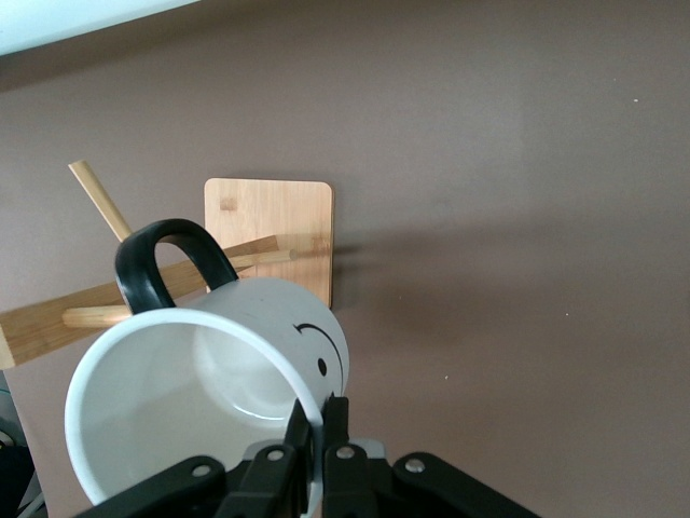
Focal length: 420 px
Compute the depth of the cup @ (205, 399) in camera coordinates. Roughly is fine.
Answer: 22 centimetres
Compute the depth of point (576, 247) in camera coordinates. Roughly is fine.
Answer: 44 centimetres
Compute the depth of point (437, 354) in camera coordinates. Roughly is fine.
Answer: 50 centimetres
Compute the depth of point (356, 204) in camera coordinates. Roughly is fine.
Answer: 48 centimetres
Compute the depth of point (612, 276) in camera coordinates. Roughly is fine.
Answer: 44 centimetres
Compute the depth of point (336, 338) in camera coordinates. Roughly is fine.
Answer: 20 centimetres
